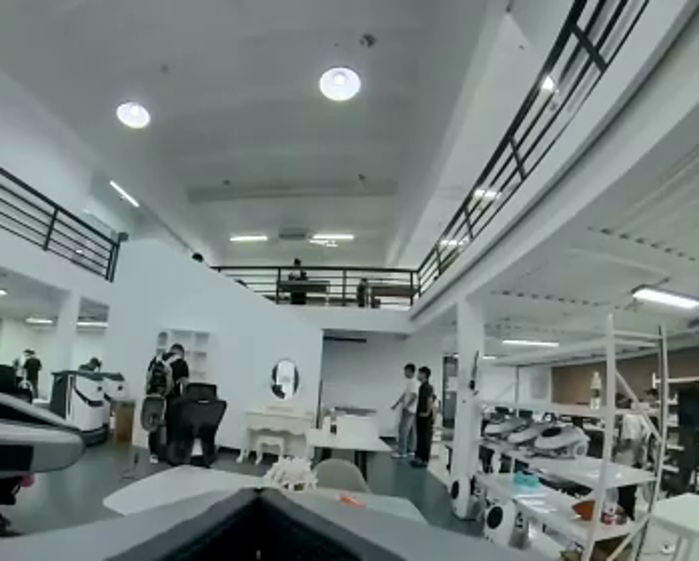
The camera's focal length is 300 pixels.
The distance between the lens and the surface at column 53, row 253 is 321.5 centimeters.
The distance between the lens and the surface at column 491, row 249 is 308.3 centimeters.
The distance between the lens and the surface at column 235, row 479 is 113.1 centimeters.
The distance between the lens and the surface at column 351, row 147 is 617.2 centimeters.
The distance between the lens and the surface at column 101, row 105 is 406.3 centimeters.
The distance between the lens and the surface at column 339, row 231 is 909.4 centimeters.
